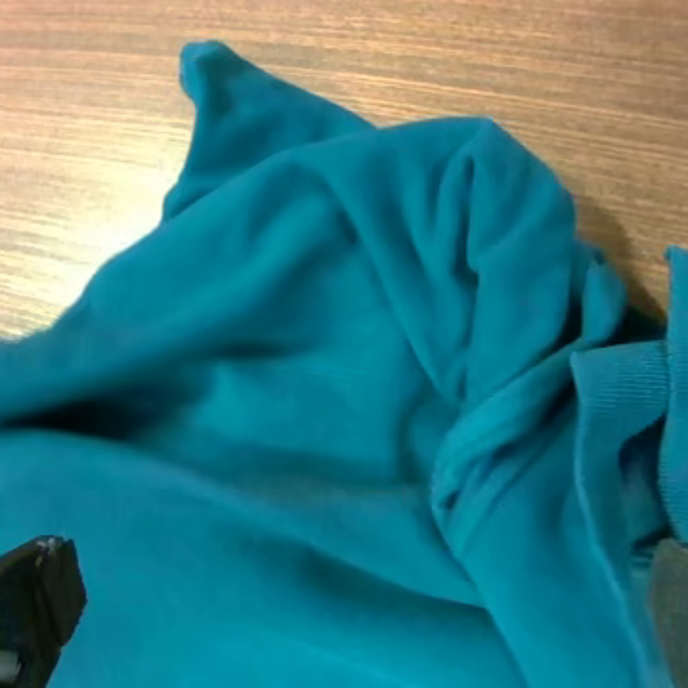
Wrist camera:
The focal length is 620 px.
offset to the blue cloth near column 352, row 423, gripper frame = 0.6 centimeters left, 7.1 centimeters down, 15.6 centimeters forward
